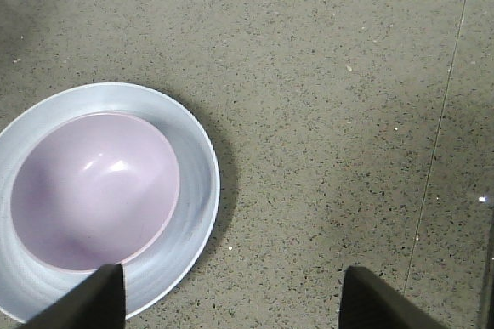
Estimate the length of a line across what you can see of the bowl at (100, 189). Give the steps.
True span ≈ 13.0 cm
Edges: (11, 206), (178, 175)
Apparent span = √((178 − 11)² + (206 − 175)²) = 170 px
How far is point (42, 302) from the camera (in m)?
0.34
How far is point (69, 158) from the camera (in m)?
0.37
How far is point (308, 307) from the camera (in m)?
0.33
